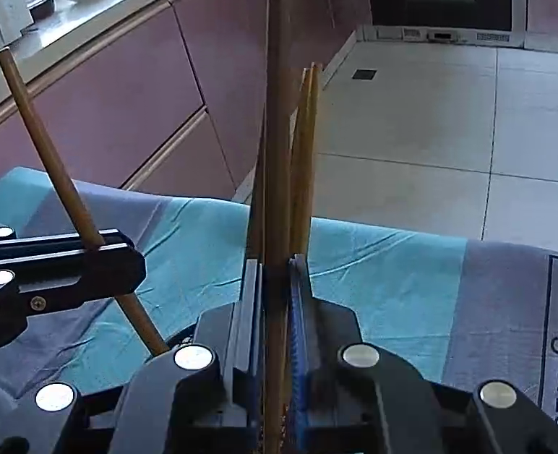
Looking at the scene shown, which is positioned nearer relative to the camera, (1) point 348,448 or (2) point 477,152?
(1) point 348,448

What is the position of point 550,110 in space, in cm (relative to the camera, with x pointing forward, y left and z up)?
(151.9, -111.2, 43.6)

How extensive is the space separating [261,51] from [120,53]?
25.12 inches

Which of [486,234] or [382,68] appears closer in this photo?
[486,234]

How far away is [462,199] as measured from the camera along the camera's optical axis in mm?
1326

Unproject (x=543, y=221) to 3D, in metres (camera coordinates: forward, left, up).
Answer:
(1.183, -0.802, -0.009)

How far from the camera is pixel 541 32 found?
1.760 m

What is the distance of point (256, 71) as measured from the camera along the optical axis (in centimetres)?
138.9

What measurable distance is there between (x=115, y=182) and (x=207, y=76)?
0.423 meters

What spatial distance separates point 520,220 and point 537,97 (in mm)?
738

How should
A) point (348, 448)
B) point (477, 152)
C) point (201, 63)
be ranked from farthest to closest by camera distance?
point (477, 152) > point (201, 63) > point (348, 448)

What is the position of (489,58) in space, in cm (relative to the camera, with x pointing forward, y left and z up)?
(188.1, -104.2, 79.2)

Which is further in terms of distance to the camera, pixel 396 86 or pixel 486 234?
pixel 396 86

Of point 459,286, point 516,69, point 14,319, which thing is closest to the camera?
point 14,319

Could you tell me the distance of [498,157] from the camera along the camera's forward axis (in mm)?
1413

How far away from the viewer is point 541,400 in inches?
8.40

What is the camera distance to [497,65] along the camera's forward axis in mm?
1824

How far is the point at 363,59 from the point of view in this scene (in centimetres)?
209.2

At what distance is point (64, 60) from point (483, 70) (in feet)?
5.876

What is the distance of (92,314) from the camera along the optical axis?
13.14 inches

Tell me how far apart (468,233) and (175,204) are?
106.6 cm

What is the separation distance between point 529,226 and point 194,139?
1.008 metres

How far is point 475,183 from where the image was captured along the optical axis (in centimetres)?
135.7
